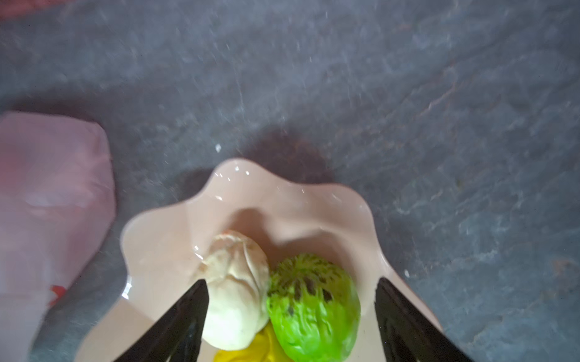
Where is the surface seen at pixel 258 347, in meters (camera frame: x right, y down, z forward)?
(-0.023, 0.115, 0.157)

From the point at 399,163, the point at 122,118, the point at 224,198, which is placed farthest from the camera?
the point at 122,118

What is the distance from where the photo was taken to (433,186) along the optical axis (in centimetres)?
20.9

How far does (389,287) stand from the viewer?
0.088 m

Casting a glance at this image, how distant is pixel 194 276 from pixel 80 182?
19.5cm

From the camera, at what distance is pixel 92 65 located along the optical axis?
290 millimetres

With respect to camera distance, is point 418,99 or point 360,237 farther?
point 418,99

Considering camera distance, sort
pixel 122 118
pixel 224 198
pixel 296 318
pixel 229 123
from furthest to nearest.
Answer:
1. pixel 122 118
2. pixel 229 123
3. pixel 224 198
4. pixel 296 318

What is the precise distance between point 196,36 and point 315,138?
21.3 cm

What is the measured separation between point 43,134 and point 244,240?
258mm

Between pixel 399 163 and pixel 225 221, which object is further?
pixel 399 163

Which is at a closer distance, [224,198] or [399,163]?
[224,198]

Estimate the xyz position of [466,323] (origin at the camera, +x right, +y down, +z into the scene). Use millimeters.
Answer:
(155, 117, 188)

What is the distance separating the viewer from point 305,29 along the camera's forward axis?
257 mm

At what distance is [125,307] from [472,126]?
14.13 inches

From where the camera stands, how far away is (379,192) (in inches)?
8.45

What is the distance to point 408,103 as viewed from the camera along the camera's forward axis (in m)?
0.226

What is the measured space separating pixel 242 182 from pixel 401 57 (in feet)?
0.732

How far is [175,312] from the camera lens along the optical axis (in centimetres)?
7.4

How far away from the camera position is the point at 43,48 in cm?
30.7

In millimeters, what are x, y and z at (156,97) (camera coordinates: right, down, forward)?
(-175, -102, 267)

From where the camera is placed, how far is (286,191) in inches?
6.86

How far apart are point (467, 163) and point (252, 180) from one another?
213 mm
